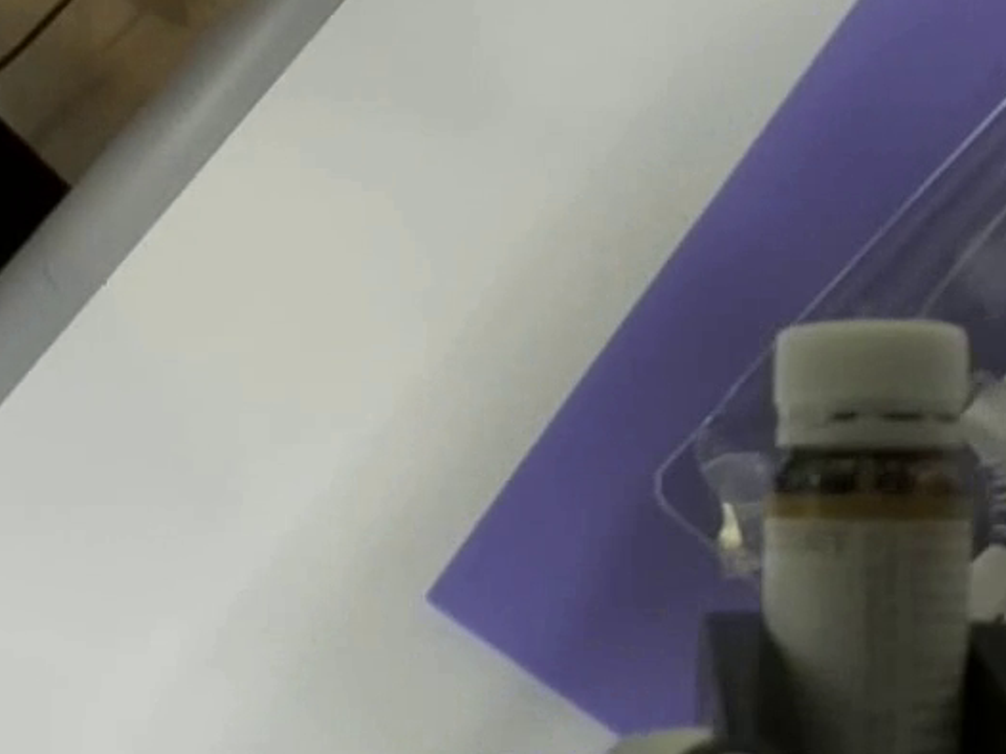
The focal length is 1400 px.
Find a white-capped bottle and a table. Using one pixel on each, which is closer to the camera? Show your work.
White-capped bottle: at (873, 582), depth ≈ 15.6 cm
Table: at (245, 437), depth ≈ 31.9 cm
Comparison: 15.6 < 31.9
Closer to the camera: white-capped bottle
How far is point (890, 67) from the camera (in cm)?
31.6
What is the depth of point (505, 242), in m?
0.321
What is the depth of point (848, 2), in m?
0.324
